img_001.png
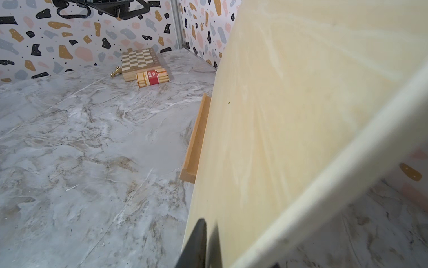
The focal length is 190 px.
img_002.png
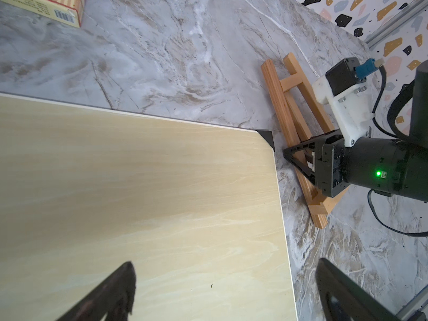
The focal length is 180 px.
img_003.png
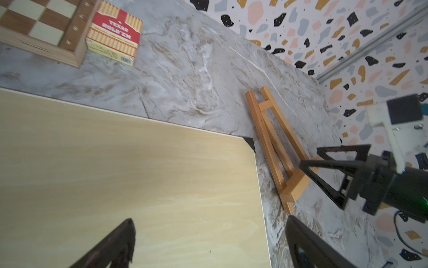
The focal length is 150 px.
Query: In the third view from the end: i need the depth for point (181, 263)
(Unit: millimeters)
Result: About 71 mm.
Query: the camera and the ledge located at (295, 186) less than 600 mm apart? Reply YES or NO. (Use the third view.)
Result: YES
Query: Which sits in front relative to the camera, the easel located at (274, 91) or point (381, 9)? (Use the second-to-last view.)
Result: the easel located at (274, 91)
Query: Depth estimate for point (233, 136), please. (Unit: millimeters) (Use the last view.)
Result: Roughly 329 mm.
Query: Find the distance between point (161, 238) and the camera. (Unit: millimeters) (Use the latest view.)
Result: Looks like 203 mm.
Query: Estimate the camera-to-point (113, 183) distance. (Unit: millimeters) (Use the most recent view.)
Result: The camera is 196 mm from point (113, 183).
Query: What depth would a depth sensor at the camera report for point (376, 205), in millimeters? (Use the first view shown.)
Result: Looks like 238 mm.
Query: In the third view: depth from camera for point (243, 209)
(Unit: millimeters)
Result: I'd say 277 mm.
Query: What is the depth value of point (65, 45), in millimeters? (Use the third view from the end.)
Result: 770 mm or so.
